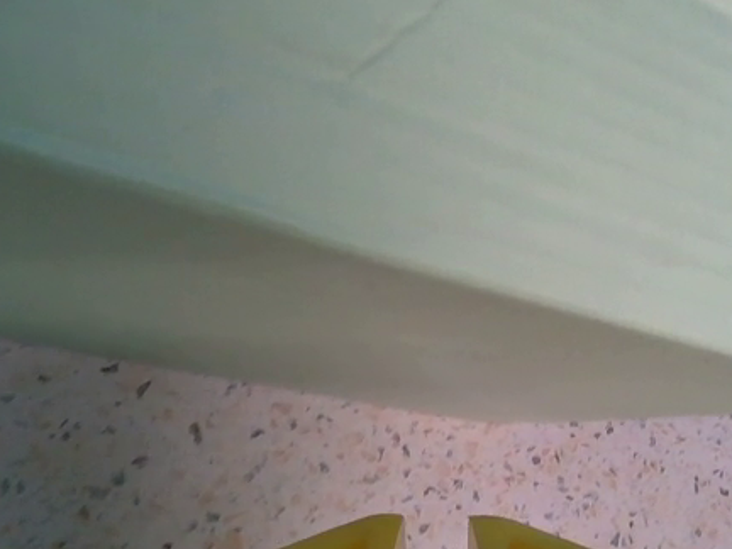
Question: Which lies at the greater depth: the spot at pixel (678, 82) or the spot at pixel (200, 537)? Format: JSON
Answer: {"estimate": "spot at pixel (200, 537)"}

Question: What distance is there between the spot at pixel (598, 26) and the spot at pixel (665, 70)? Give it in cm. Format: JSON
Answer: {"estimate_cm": 0.8}

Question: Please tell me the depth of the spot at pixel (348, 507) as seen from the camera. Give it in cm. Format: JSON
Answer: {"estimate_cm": 14.9}

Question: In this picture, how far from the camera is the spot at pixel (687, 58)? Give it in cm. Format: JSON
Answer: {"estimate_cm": 6.3}

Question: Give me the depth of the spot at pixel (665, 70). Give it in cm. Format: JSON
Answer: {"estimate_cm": 6.2}

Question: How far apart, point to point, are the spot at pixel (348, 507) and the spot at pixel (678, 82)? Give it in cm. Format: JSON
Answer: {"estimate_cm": 11.7}

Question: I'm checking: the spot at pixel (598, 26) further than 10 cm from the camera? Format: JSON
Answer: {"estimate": false}

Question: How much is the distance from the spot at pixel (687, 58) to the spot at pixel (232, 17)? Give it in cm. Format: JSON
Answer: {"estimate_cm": 4.3}

